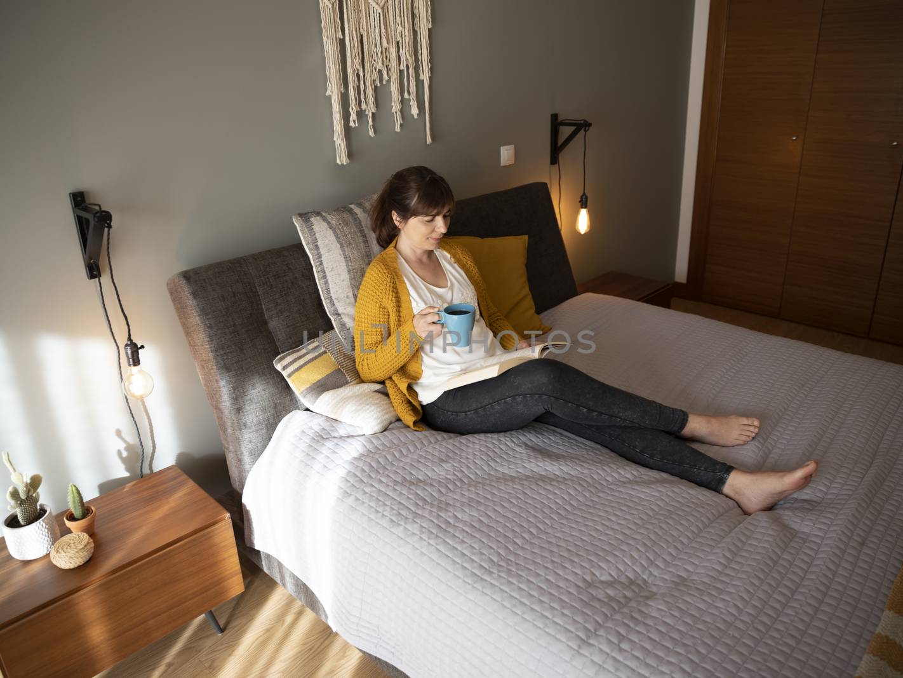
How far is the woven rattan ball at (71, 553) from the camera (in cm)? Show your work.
Edges: (49, 552), (93, 552)
Real span ~ 10.2 cm
Apparent span = 93 - 49 = 44 px
Focal length ~ 690 px
Depth = focal length * real span / apparent span = 690 * 10.2 / 44 = 160.0 cm
